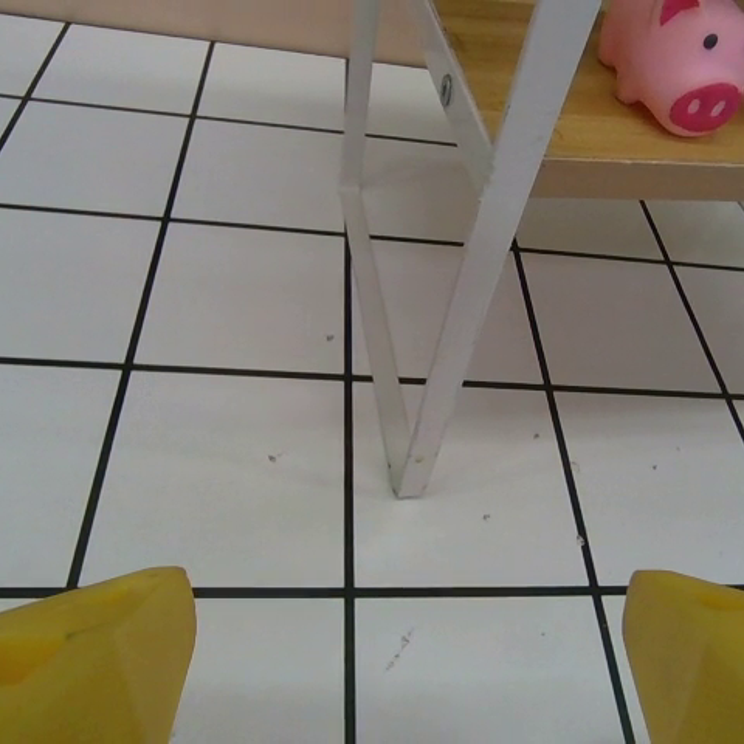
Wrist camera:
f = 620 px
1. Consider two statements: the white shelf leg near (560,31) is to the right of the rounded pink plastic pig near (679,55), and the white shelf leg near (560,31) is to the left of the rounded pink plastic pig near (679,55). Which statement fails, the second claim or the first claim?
The first claim.
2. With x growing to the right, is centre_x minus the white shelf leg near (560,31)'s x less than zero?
Yes.
